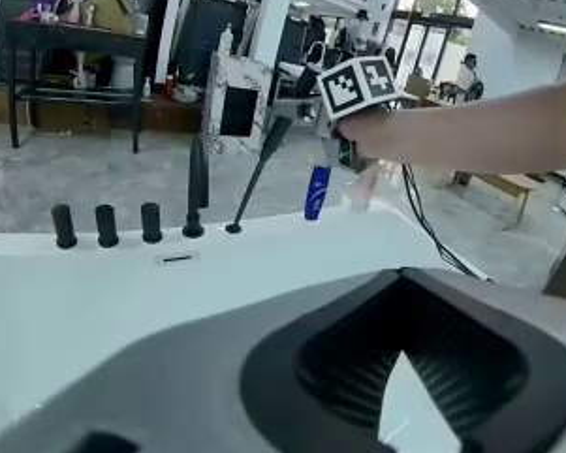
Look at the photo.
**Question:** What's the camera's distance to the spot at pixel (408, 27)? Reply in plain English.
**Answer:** It's roughly 12.5 ft from the lens.

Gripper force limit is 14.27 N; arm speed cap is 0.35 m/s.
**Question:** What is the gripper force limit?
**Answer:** 14.27 N

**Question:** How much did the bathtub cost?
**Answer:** Can't tell from the photo.

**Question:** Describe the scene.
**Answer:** A white bathtub with black fittings along its rim stands in a large room with a grey floor. An arm reaches in from the right, holding a device with black-and-white square markers above the rim. Tables and a few people are in the background.

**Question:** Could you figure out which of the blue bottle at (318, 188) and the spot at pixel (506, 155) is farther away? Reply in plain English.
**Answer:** It would be the blue bottle at (318, 188).

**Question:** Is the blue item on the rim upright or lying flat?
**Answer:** Roughly upright

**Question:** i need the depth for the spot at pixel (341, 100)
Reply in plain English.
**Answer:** Roughly 1.1 ft.

